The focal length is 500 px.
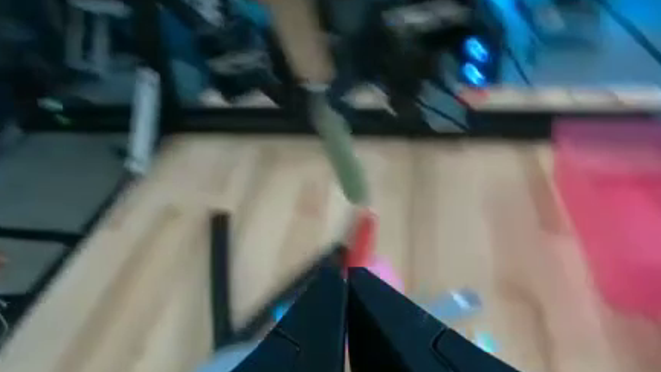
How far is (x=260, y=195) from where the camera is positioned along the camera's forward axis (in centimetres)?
62.7

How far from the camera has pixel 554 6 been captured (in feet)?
12.060

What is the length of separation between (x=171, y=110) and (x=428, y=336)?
746 mm

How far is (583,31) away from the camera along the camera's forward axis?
3.483 meters

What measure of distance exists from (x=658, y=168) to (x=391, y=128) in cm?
33.7

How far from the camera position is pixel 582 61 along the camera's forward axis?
3094 mm

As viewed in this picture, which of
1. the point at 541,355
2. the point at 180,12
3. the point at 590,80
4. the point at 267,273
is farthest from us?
the point at 590,80

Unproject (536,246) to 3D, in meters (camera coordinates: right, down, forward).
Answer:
(0.214, 0.063, 0.525)

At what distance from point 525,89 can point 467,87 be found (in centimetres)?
9.5

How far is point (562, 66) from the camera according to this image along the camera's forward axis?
120.88 inches

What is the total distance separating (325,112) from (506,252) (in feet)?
1.055

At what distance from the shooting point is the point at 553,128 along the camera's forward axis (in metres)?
0.700

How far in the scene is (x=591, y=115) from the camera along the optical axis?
2.404 ft

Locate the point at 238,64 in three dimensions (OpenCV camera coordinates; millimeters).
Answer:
(-65, -86, 352)

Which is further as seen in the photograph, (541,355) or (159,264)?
(159,264)

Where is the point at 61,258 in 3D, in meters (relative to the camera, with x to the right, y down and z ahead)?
(-0.303, 0.082, 0.539)

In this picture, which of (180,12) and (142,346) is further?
(180,12)

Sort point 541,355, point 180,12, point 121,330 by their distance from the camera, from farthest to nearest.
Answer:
1. point 180,12
2. point 121,330
3. point 541,355

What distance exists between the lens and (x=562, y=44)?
3.342m

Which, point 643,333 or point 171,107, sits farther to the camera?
point 171,107

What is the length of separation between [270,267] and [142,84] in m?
0.372

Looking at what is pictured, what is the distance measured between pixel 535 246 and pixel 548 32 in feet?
10.882

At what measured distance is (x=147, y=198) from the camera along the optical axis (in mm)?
632
